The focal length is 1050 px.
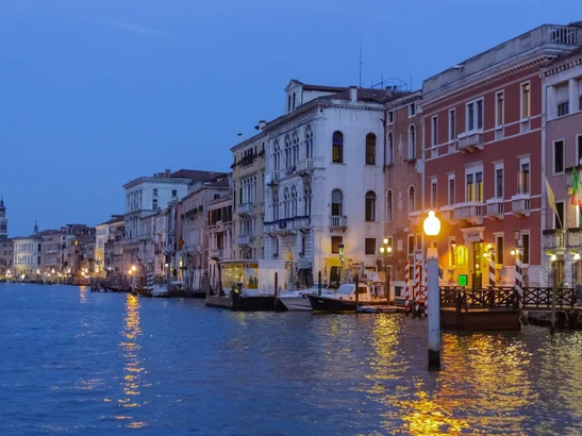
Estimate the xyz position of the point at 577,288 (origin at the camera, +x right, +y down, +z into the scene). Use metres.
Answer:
(8.46, 2.09, 30.96)

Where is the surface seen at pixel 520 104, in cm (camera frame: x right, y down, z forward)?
(804, -396, 3662)

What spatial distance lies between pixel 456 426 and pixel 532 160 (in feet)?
78.0

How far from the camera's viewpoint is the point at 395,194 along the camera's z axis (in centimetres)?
5216

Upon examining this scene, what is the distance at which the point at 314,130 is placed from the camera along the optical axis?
54478 millimetres

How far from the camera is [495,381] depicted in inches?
714

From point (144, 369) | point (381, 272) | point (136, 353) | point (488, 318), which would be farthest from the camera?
point (381, 272)

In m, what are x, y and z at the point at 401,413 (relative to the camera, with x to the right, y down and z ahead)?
(1.54, 2.71, 14.55)

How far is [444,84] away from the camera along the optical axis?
42.6 metres

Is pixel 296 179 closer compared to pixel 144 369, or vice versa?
pixel 144 369

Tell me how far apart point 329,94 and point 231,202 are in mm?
18052

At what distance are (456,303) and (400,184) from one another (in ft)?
72.1

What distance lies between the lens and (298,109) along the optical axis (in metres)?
57.0

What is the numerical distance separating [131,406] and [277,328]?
1764 cm

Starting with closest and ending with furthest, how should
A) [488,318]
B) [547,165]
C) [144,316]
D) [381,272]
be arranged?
[488,318]
[547,165]
[144,316]
[381,272]

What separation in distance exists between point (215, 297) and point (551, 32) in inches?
968

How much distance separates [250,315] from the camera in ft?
140

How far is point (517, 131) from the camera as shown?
121 ft

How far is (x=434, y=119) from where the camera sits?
4363 centimetres

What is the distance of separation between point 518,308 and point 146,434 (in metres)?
18.1

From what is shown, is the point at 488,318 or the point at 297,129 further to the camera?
the point at 297,129

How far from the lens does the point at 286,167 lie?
195 ft
